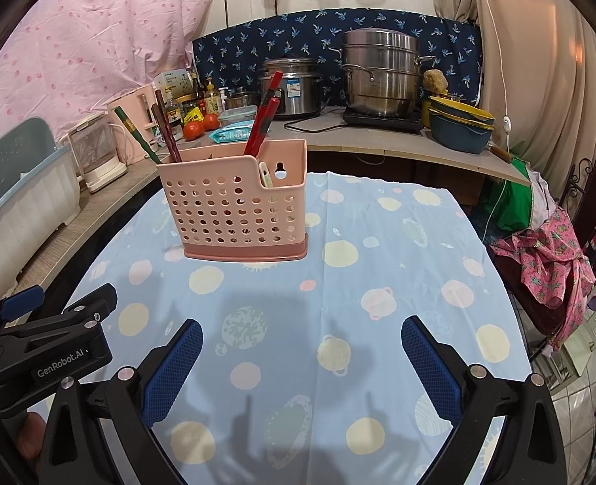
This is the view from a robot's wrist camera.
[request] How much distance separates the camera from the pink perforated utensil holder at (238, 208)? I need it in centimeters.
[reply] 28.4
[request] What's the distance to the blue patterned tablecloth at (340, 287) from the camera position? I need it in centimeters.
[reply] 28.6
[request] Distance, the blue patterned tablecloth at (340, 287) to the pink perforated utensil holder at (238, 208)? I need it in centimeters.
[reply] 15.4
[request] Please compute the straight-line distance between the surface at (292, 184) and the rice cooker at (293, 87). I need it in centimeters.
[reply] 69.2
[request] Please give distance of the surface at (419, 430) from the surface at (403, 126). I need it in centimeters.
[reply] 82.8
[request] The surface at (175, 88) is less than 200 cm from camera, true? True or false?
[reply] true
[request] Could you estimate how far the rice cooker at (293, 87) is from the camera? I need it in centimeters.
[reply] 79.4
